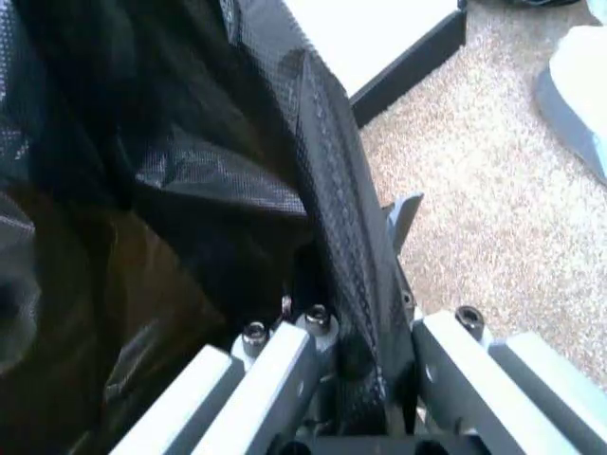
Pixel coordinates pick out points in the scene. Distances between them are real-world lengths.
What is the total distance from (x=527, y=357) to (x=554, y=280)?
0.31 m

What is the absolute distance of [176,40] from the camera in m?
0.11

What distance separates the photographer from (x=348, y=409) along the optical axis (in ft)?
0.29

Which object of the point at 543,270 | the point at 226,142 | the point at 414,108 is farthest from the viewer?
the point at 414,108

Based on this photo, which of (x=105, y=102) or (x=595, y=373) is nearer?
(x=105, y=102)

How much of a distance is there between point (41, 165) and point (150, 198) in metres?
0.04

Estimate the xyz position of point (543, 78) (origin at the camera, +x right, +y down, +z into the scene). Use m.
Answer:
(0.296, -0.139, 0.369)

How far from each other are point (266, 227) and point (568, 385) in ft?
0.34

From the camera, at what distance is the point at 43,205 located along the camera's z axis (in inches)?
5.22

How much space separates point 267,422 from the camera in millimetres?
65

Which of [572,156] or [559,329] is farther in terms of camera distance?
[572,156]

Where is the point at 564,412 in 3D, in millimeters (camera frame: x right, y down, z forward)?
(54, 28, 62)

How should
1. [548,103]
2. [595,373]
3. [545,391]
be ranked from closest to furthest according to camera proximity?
[545,391] < [595,373] < [548,103]

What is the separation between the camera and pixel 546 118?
36.5 cm

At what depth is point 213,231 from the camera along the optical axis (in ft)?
0.47

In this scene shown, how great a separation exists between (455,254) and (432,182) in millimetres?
80

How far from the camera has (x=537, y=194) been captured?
0.34 m

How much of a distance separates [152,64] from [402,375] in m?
0.12

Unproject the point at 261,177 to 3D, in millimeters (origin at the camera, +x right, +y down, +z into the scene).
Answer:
(-16, -16, 124)

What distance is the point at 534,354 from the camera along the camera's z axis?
0.07 m

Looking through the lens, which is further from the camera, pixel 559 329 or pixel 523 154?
pixel 523 154

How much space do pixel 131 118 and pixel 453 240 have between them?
1.148 feet

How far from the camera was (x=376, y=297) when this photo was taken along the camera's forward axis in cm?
8.3
